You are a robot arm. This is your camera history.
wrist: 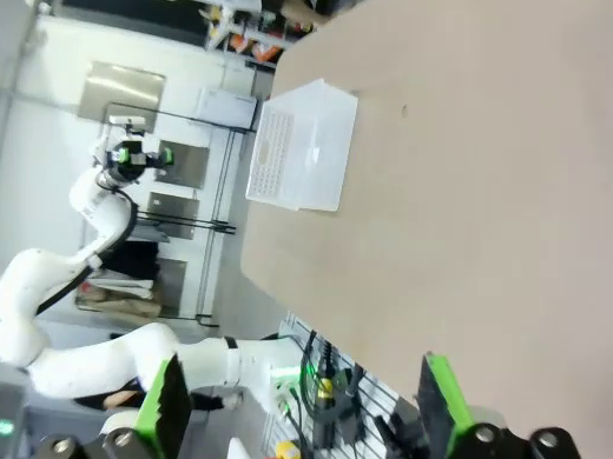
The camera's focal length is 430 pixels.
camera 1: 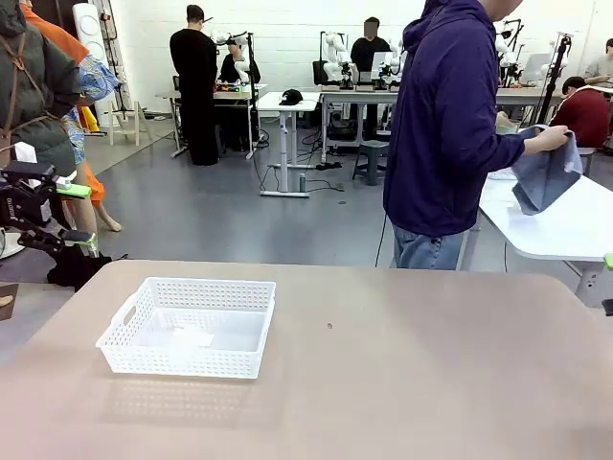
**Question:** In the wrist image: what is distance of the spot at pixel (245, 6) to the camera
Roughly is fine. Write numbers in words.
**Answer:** Two hundred nineteen centimetres.

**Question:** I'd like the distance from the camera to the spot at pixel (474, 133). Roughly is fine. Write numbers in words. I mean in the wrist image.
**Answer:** Forty-four centimetres.

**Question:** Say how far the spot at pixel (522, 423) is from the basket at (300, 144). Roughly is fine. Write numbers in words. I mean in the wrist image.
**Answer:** Sixty-seven centimetres.

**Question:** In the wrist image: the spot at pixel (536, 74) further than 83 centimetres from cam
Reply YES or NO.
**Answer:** NO.

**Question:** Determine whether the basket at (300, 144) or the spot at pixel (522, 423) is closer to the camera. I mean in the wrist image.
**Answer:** The spot at pixel (522, 423).

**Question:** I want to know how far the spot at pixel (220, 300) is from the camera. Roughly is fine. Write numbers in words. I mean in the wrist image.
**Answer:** Four hundred two centimetres.

